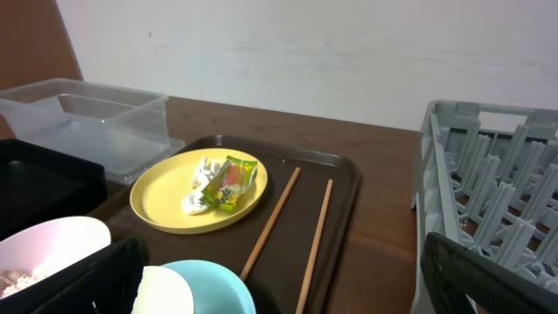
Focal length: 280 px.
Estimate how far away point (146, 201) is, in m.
0.382
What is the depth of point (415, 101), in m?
0.544
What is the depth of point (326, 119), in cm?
63.6
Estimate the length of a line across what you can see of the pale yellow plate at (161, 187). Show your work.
Actual size: about 18.1 cm
Edge pixels: (131, 202), (267, 180)
Apparent size = sqrt((267 - 131)^2 + (202 - 180)^2) = 138 px
